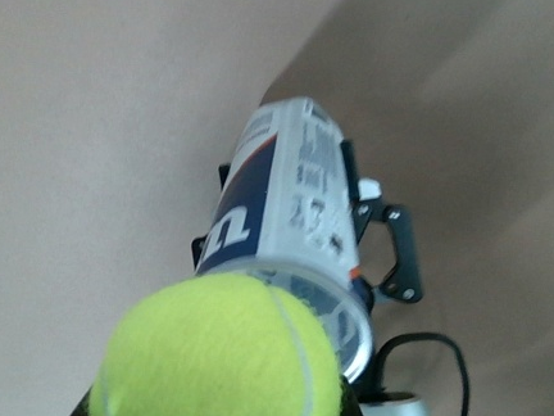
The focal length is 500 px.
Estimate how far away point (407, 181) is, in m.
0.385
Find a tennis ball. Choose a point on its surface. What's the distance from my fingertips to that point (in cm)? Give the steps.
Where the fingertips would meet: at (221, 394), depth ~ 16.4 cm
Tennis ball: at (216, 394), depth ~ 11.6 cm
Forward = object depth - fingertip depth = 11.6 - 16.4 = -4.8 cm
Right of the fingertips ~ 0.2 cm
Down from the fingertips ~ -1.7 cm
Total distance = sqrt(forward**2 + right**2 + down**2) = sqrt((-4.8)**2 + 0.2**2 + (-1.7)**2) = 5.1 cm
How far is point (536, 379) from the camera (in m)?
0.493
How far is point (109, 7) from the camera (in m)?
0.337
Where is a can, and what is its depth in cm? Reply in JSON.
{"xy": [281, 231], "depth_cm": 18.7}
